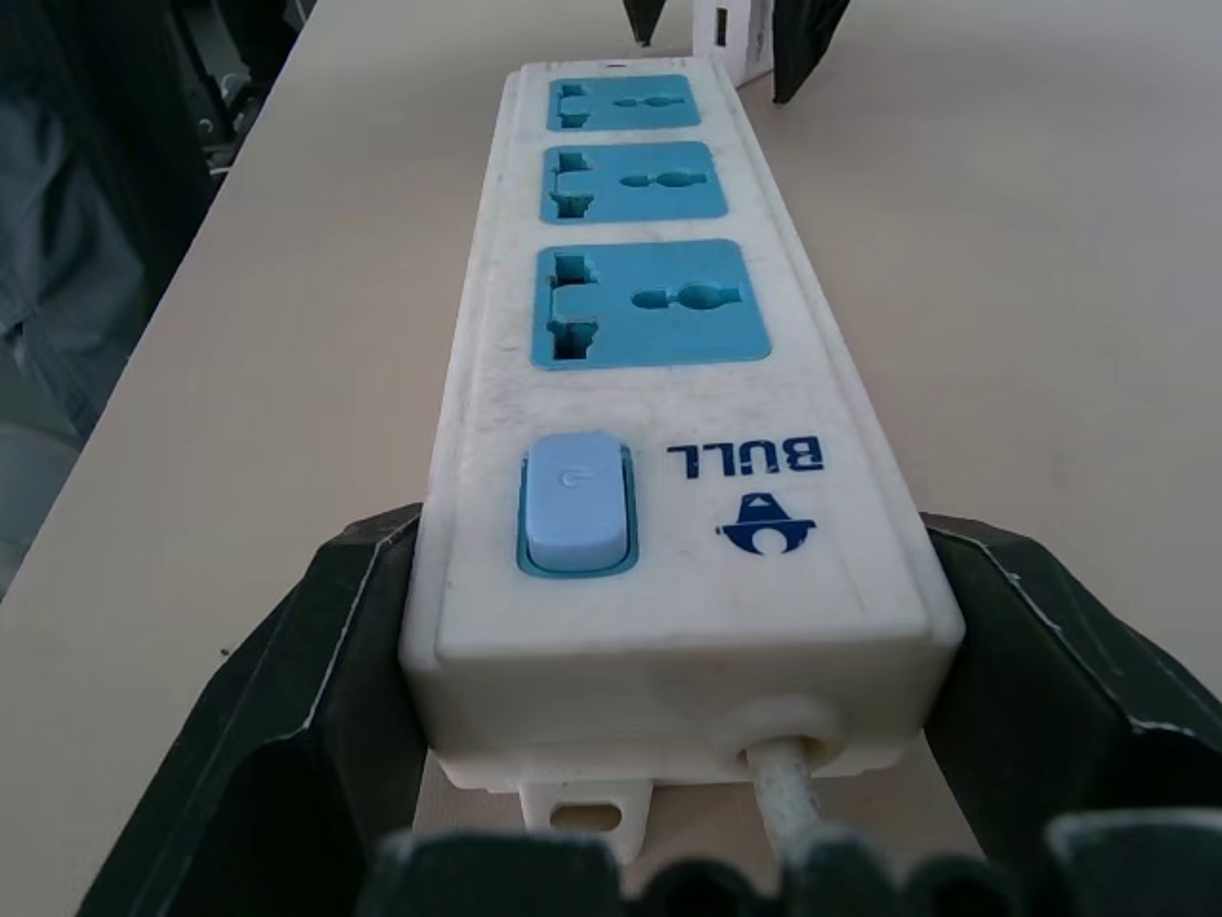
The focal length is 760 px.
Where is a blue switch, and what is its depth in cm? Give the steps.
Location: (575, 501)
Opposite edges: (522, 504), (632, 504)
Span in pixels = 632 - 522 = 110 px
Real span ~ 1.1 cm
Distance = focal length * real span / span in pixels = 760 * 1.1 / 110 = 7.6 cm
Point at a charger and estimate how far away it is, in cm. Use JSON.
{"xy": [730, 29], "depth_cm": 25.6}
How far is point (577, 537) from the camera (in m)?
0.075
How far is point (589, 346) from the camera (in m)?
0.108
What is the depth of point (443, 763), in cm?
8.0
